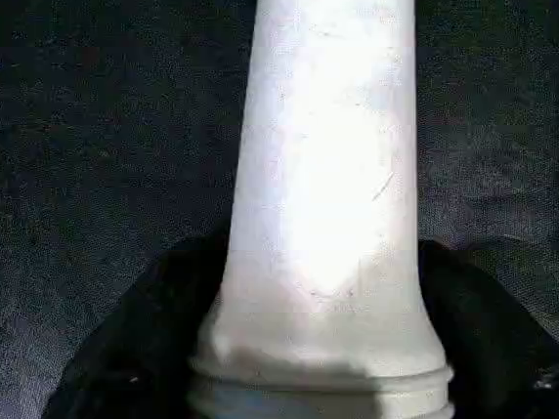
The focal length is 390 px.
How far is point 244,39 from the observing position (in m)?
0.14

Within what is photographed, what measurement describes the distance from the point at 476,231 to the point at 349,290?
2.87 inches

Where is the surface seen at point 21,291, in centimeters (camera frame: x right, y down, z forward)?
(-8.7, 2.8, 12.8)

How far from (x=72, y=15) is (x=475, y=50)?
0.472 feet

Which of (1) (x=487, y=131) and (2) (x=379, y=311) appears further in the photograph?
(1) (x=487, y=131)

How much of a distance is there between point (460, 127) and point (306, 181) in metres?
0.08

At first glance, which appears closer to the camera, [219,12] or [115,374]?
[115,374]

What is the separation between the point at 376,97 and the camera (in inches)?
3.28

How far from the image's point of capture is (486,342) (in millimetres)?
68

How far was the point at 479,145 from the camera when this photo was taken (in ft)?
0.42

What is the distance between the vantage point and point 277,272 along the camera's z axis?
7.3 centimetres

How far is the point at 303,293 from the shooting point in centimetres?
7.1

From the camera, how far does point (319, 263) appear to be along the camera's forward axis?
73 millimetres

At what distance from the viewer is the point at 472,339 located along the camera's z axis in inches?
2.78

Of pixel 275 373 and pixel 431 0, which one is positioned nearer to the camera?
pixel 275 373

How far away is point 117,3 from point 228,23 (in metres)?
0.04

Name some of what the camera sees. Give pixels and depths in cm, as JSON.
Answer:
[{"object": "leg", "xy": [331, 179], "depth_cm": 7.8}]

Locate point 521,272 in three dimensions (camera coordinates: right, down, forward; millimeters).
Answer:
(77, 20, 122)
